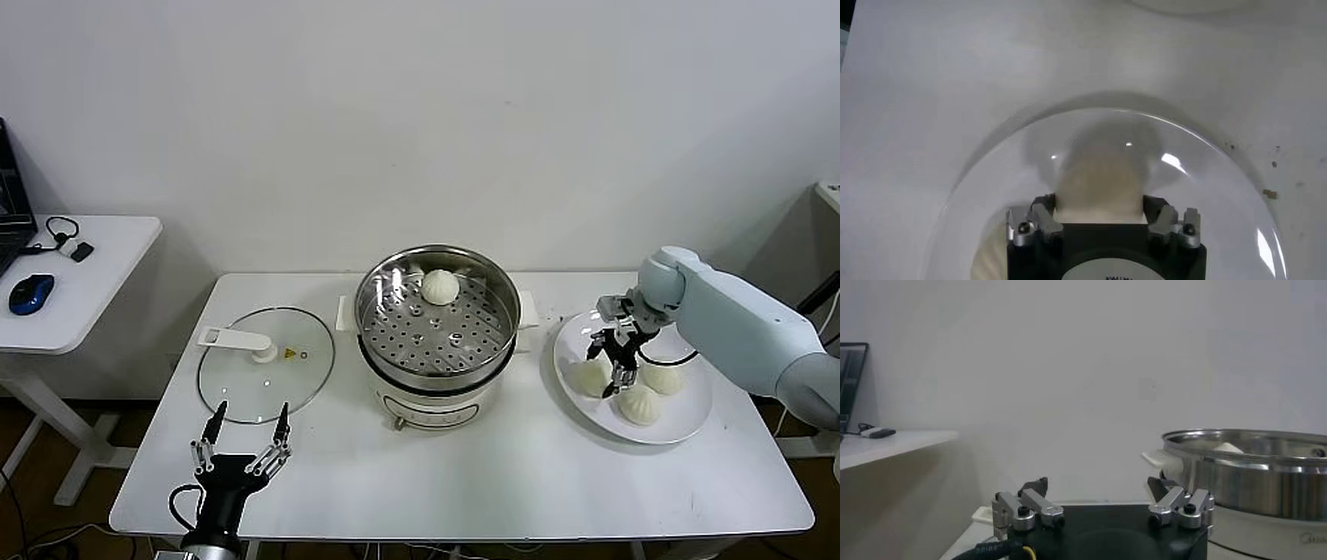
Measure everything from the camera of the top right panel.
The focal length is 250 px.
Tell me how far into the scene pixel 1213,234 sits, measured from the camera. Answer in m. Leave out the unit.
0.237
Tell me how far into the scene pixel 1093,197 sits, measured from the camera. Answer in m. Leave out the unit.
0.230
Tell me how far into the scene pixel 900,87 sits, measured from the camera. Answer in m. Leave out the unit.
0.251
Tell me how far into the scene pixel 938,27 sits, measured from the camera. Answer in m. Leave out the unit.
0.255
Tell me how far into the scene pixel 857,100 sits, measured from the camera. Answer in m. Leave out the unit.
0.249
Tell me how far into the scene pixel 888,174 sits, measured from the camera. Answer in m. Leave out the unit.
0.244
